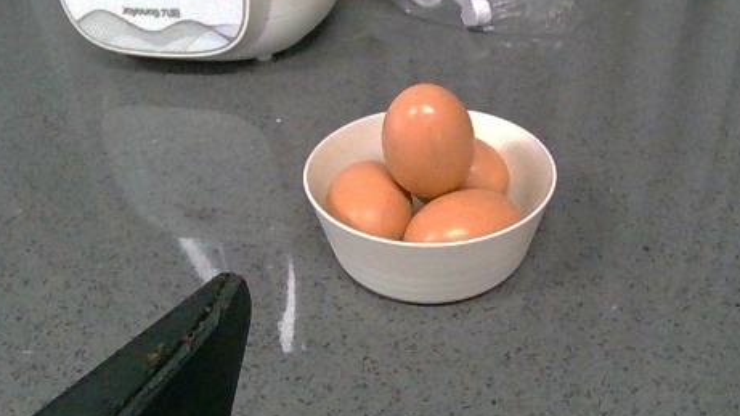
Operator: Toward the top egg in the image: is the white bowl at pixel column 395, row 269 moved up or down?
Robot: Up.
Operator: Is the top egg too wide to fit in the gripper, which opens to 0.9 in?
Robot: Yes.
